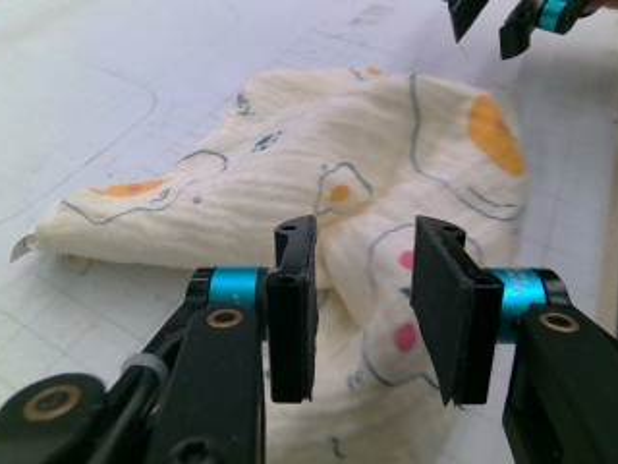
[request] How far away does the cloth at column 302, row 174 sit from the point where this was shot?
[reply] 17.5 cm.
[request] Find the real distance, not the image one, between the cloth at column 302, row 174 and the point at column 18, row 304.
[reply] 13.9 cm.
[request] Looking at this photo, what's the depth of the point at column 211, row 28?
[reply] 35.5 cm.
[request] Could you estimate how far the point at column 18, row 304 is from the camera?
[reply] 19.0 cm.
